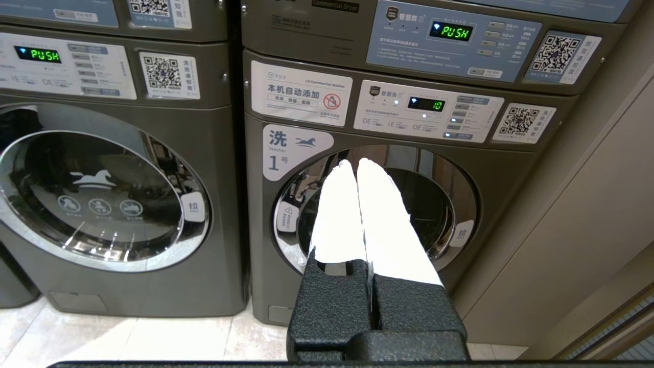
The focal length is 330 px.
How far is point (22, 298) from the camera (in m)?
1.126
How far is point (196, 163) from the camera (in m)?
0.770
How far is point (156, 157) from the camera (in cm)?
75.1
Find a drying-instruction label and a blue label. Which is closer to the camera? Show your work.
Drying-instruction label: pixel (300, 95), depth ≈ 63.7 cm
Blue label: pixel (427, 39), depth ≈ 56.0 cm
Compare the depths: 56.0 < 63.7
Closer: blue label
